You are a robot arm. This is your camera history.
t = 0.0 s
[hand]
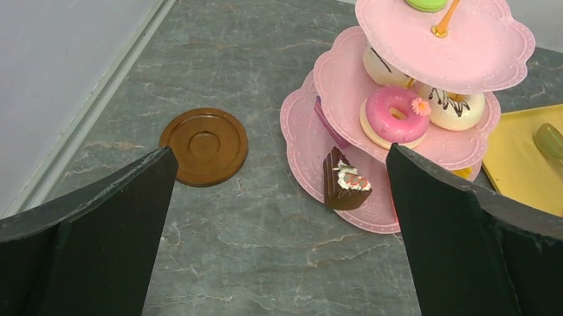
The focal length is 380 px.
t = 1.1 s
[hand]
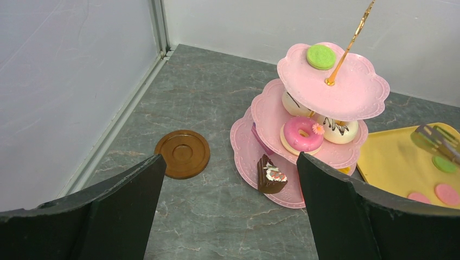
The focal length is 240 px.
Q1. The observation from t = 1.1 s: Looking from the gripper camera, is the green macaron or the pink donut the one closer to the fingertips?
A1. the pink donut

